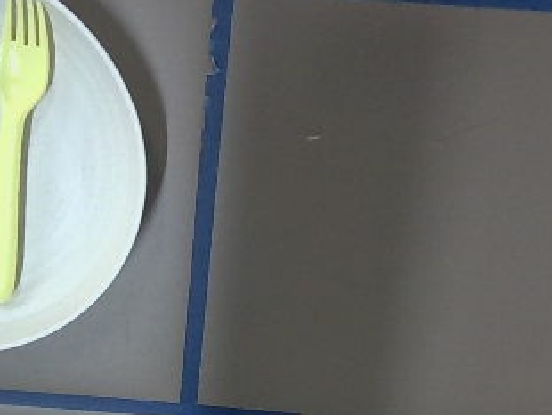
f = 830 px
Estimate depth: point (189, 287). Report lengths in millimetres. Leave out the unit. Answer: 442
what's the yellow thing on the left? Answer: a fork
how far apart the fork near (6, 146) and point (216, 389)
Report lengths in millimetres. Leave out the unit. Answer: 175
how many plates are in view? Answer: There is one plate, partly cut off at the edge.
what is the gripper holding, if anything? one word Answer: nothing
